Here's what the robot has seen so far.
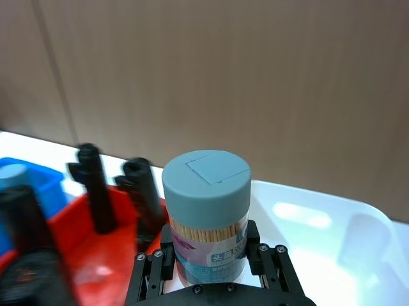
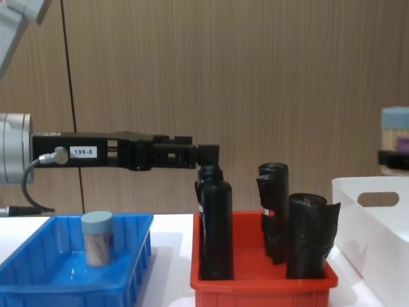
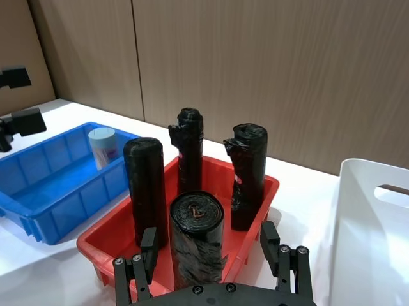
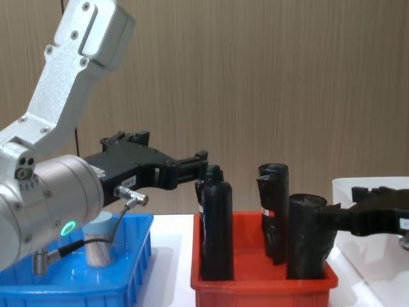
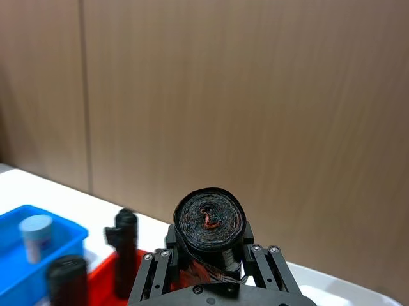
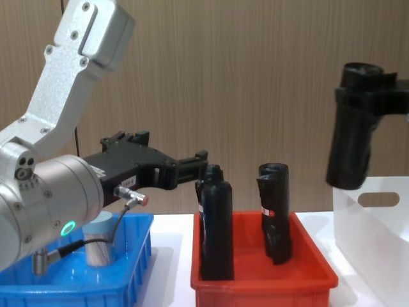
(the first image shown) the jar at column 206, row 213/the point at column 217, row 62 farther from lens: point at column 217, row 62
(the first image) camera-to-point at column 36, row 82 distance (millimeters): 648
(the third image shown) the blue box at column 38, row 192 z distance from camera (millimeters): 449
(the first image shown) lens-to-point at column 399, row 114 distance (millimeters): 384
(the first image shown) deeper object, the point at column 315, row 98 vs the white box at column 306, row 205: point at column 315, row 98
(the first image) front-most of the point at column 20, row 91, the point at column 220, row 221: point at column 220, row 221
